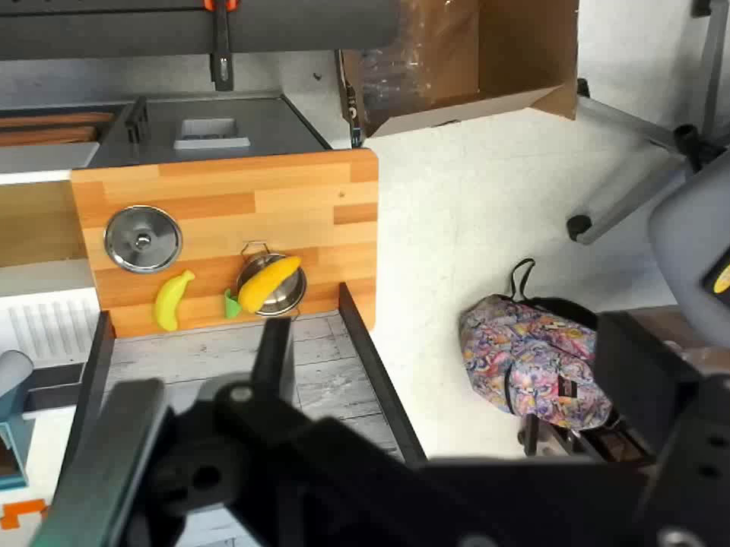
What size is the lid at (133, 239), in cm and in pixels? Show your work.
Real size ≈ 9.3 cm
Edge pixels: (105, 239), (182, 239)
Apparent size = 182 - 105 = 77 px
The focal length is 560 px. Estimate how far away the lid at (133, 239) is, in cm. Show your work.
Depth = focal length × real size / apparent size = 560 × 9.3 / 77 = 67.6 cm
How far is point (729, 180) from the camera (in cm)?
92.4
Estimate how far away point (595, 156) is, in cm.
143.0
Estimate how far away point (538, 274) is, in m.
1.561
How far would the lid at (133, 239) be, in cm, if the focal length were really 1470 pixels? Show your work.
Depth = focal length × real size / apparent size = 1470 × 9.3 / 77 = 177.5 cm
